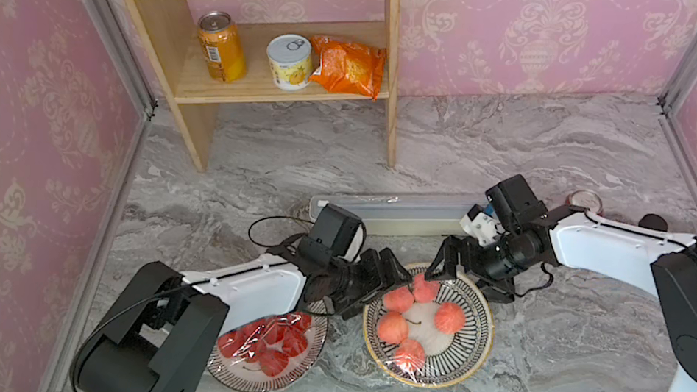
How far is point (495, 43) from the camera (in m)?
1.141
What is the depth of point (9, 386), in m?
0.822
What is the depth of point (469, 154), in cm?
113.4
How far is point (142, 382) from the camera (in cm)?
45.9
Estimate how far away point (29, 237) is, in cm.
86.6
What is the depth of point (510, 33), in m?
1.120
